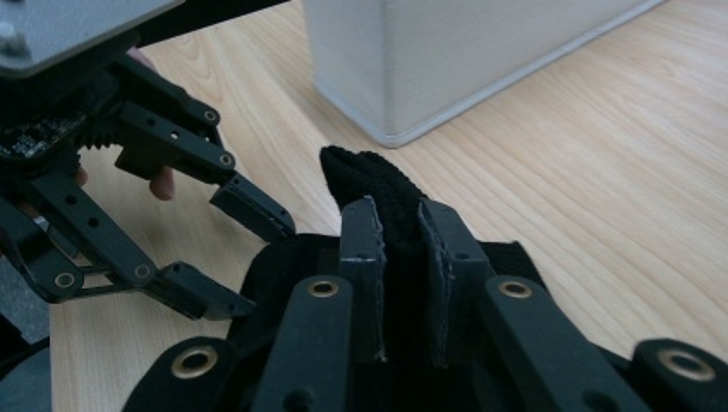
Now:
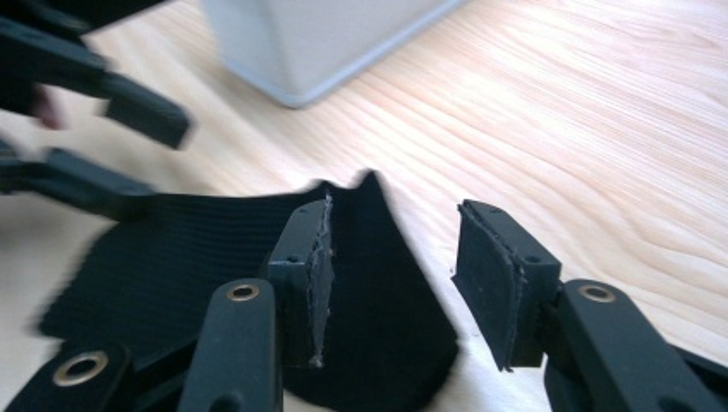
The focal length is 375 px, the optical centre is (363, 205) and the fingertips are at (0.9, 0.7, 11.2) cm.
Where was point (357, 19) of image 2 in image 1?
[466, 70]
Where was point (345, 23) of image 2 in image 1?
[455, 73]
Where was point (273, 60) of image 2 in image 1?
[380, 102]
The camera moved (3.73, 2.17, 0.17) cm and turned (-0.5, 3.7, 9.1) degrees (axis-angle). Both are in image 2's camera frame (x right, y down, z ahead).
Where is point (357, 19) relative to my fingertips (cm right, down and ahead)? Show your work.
Match in image 1: (466, 70)
Lens distortion: small
Without the rotation = (466, 70) rotated by (0.5, -3.7, -9.1) degrees = (418, 56)
Shift in x = 418 - 357 = 61 px
Pixels from centre = 418 - 363 = 55 px
Depth = (focal length · move right - pixels from centre · move ahead) / shift = (375 · 3.73 - 55 · 0.17) / 61 = (1398.75 - 9.35) / 61 = 1389.4 / 61 = 22.8 cm
Right of the camera = (x - centre x) · depth / focal length = (357 - 363) · 22.8 / 375 = -0.4 cm
Down from the camera = (y - centre y) · depth / focal length = (19 - 205) · 22.8 / 375 = -11.3 cm
From the fingertips = (right, down, depth) - fingertips = (-0.4, -11.3, 22.8) - (0.9, 0.7, 11.2) = (-1.3, -12.0, 11.6) cm
Is that point where the fingertips would close? no
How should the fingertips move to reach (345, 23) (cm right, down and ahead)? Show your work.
Match in image 1: (455, 73)
Lens distortion: small
Without the rotation = (455, 73) rotated by (0.5, -3.7, -9.1) degrees = (408, 60)
Shift in x = 408 - 345 = 63 px
Pixels from centre = 408 - 363 = 45 px
Depth = (focal length · move right - pixels from centre · move ahead) / shift = (375 · 3.73 - 45 · 0.17) / 63 = (1398.75 - 7.65) / 63 = 1391.1 / 63 = 22.1 cm
Right of the camera ≈ -1.0 cm
Down from the camera ≈ -10.9 cm
From the fingertips = (right, down, depth) - fingertips = (-1.0, -10.9, 22.1) - (0.9, 0.7, 11.2) = (-1.9, -11.6, 10.9) cm
Is that point where the fingertips would close? no
